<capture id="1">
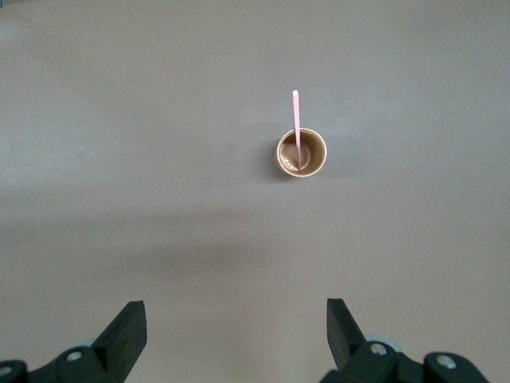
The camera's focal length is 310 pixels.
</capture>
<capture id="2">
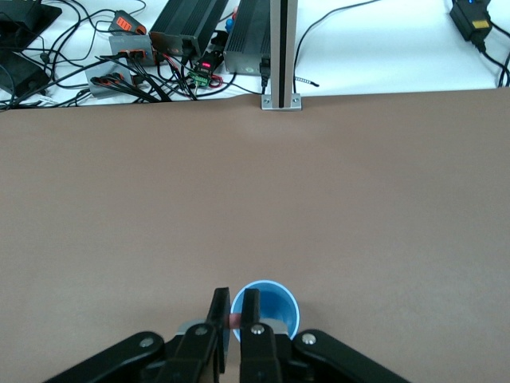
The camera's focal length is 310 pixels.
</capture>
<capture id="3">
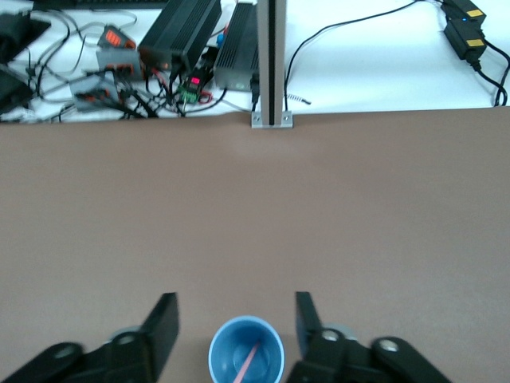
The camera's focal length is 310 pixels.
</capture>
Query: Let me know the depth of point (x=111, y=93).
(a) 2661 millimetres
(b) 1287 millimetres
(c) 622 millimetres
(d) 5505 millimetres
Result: (c)
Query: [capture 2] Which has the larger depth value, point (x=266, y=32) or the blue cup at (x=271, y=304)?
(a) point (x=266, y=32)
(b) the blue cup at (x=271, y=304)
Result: (a)
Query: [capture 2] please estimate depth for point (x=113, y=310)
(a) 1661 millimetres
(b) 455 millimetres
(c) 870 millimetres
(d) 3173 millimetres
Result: (b)
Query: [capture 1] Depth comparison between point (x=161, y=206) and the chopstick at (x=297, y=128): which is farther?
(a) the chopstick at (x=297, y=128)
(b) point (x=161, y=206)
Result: (b)
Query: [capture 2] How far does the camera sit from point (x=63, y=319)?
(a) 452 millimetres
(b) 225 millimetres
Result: (a)
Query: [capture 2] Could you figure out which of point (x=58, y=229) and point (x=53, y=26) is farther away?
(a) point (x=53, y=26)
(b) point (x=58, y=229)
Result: (a)
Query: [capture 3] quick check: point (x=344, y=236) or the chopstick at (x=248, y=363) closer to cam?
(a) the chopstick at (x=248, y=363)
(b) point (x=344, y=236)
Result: (a)
